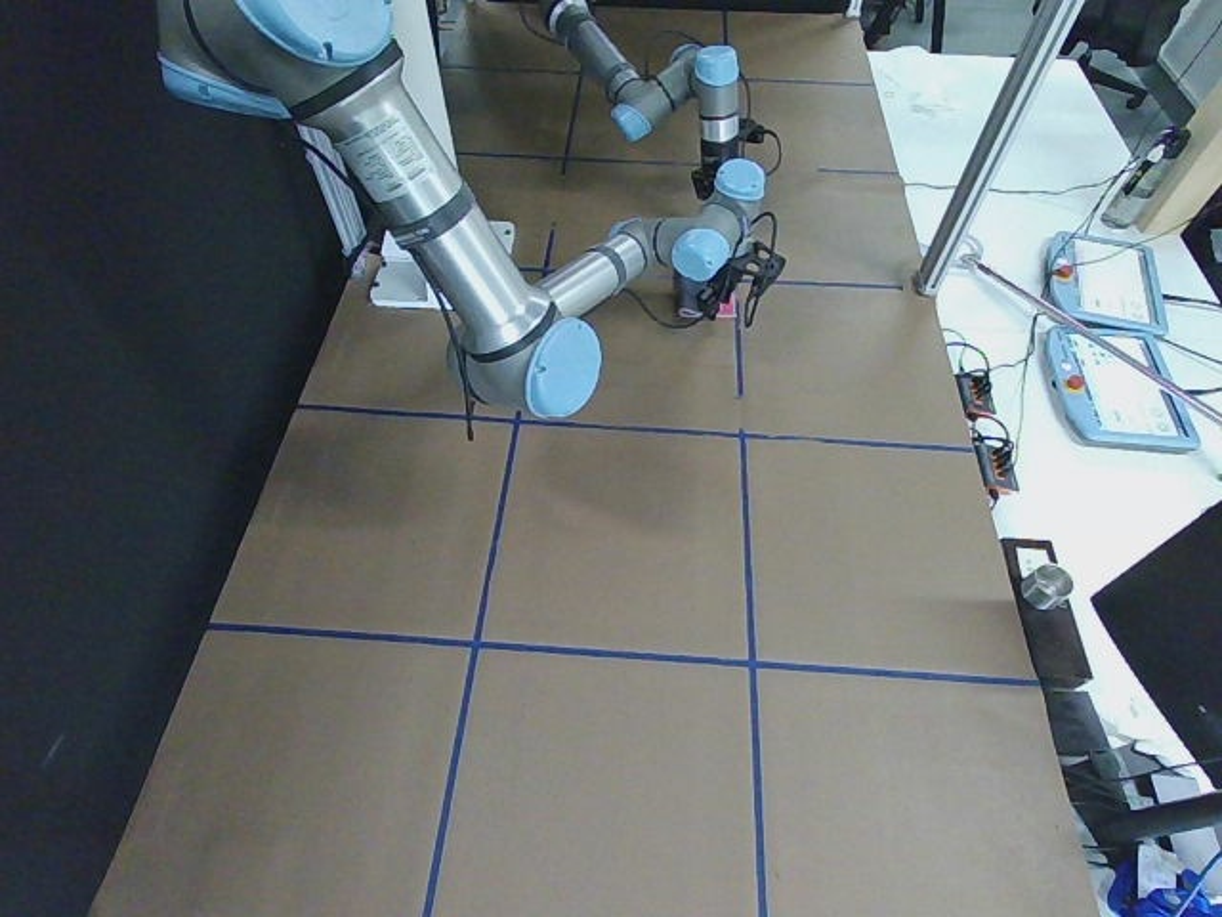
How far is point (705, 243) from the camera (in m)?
1.037
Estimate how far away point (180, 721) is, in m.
0.957
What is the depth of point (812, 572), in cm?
108.5
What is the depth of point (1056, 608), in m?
1.088
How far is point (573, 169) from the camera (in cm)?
169.0
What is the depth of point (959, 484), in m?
1.174
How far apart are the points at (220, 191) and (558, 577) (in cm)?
80.5
